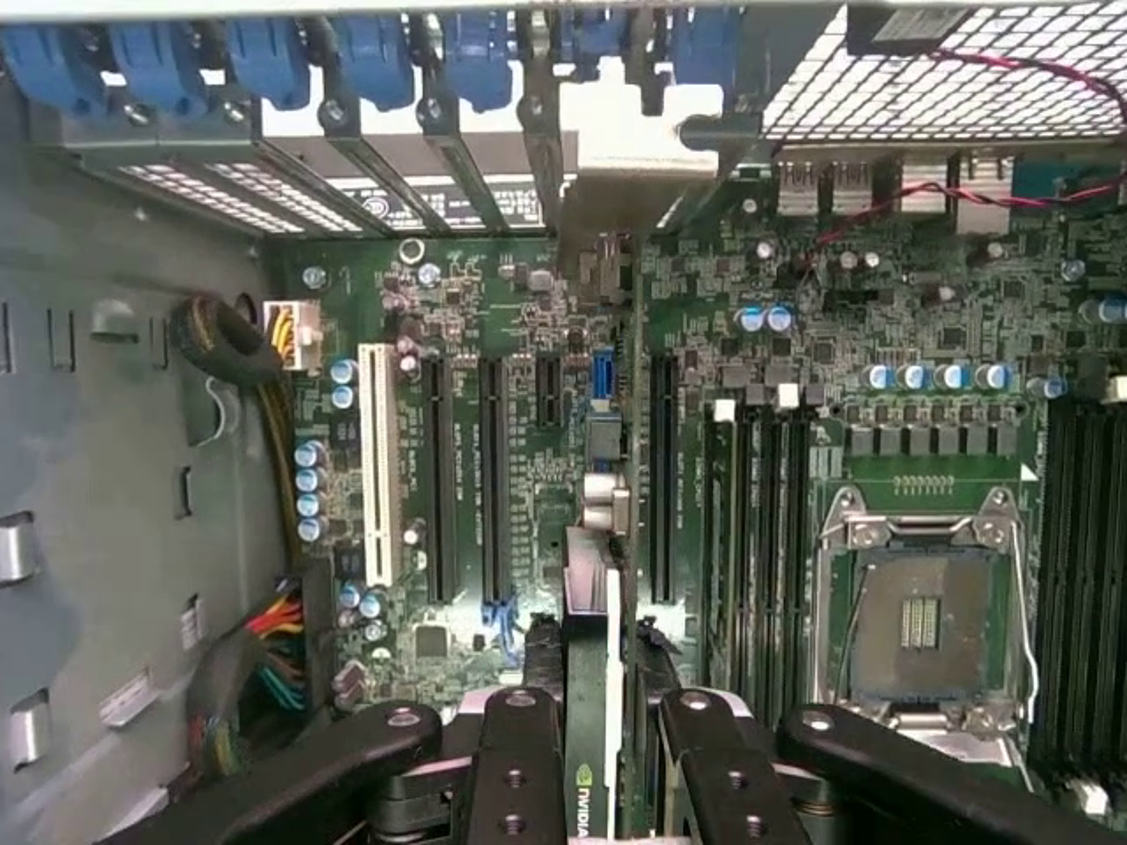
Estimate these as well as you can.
For the empty CPU socket, the stationary target, which direction must the gpu be moved horizontally in the image?
Answer: right
Look at the green motherboard near <530, 352>: is the empty CPU socket to its left or its right in the photo?
Answer: right
Is the empty CPU socket at a smaller or larger distance from the camera than the gpu? Say closer or farther.
Answer: farther
Is the width of the empty CPU socket small enough for fingers that open to 1 in?
Answer: no
